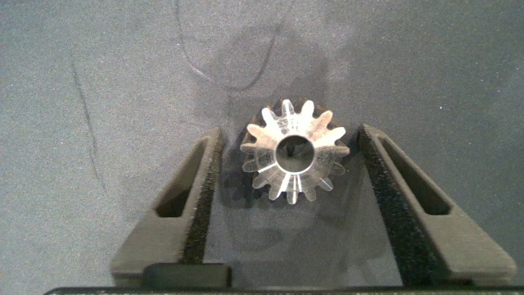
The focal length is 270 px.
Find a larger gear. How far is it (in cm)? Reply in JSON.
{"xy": [295, 152], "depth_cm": 10.7}
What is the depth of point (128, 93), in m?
0.123
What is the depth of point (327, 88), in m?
0.120
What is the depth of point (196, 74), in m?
0.120
